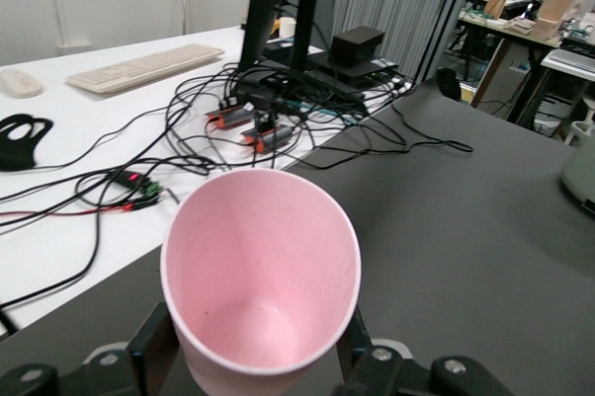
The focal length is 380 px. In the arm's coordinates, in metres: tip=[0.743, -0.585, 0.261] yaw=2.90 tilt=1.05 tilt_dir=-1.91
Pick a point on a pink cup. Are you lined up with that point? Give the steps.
Pink cup: at (260, 259)
Spot straight below the gripper: (253, 358)
Offset right in the picture ≈ -0.002 m
Offset up in the picture ≈ 0.028 m
Picture right, in the arm's axes = (cos(yaw), sin(yaw)) = (cos(2.90), sin(2.90)) = (-0.971, 0.239)
Picture up, in the arm's axes = (-sin(yaw), cos(yaw)) = (-0.239, -0.971)
Move = offset right × picture right + offset up × picture up = -0.002 × (-0.971, 0.239) + 0.028 × (-0.239, -0.971) = (-0.005, -0.028) m
Goal = tip + move = (0.743, -0.585) + (-0.005, -0.028) = (0.738, -0.613) m
Distance to move = √((-0.005)² + (-0.028)²) = 0.028 m
Lined up (within 0.02 m)? 0.028 ≥ 0.02, so no
